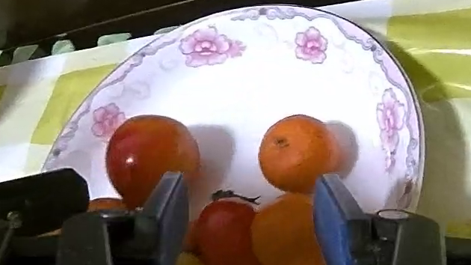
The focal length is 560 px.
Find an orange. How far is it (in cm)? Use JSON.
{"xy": [299, 147], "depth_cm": 21.6}
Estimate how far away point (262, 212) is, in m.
0.201
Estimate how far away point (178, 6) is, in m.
0.382
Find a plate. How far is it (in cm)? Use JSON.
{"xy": [228, 73], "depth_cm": 28.7}
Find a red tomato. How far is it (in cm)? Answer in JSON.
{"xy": [149, 147], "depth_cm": 23.5}
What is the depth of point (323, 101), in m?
0.253
